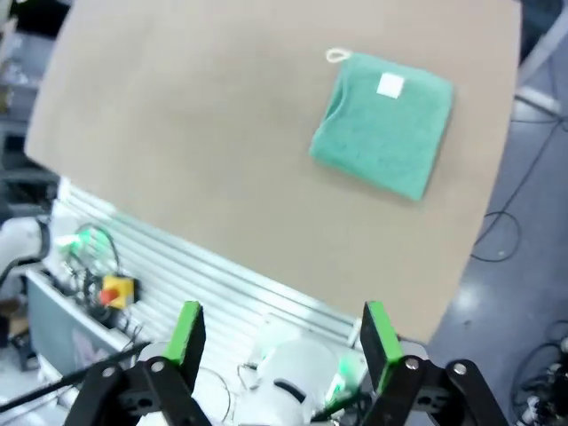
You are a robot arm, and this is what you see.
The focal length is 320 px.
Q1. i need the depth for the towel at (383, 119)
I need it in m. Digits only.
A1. 0.42

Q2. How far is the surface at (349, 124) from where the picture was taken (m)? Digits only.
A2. 0.43

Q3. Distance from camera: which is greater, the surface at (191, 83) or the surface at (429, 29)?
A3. surface at (191, 83)

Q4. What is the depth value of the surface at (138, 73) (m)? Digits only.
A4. 0.59

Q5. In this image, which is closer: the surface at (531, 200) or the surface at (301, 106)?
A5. surface at (301, 106)

